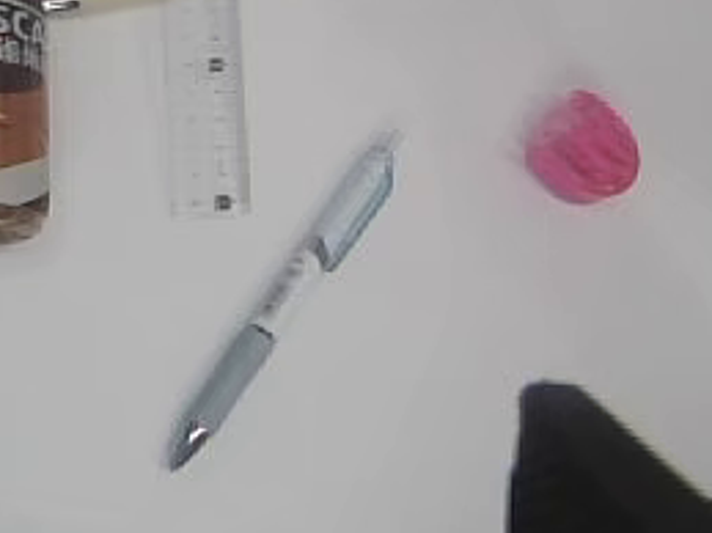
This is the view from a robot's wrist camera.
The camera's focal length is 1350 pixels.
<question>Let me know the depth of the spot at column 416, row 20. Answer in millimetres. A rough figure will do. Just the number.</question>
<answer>516</answer>
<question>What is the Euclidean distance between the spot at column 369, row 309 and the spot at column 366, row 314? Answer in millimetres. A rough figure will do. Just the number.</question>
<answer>2</answer>
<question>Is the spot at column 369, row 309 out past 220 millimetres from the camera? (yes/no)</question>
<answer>yes</answer>
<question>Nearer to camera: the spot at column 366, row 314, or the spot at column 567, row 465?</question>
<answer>spot at column 567, row 465</answer>
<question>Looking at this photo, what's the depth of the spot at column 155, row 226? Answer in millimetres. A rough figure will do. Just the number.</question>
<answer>464</answer>
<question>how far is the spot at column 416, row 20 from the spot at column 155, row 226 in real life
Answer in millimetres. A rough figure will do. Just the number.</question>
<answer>134</answer>
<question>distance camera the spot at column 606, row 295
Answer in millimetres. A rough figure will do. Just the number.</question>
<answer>527</answer>
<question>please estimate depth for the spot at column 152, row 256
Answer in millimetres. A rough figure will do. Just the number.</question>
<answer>462</answer>
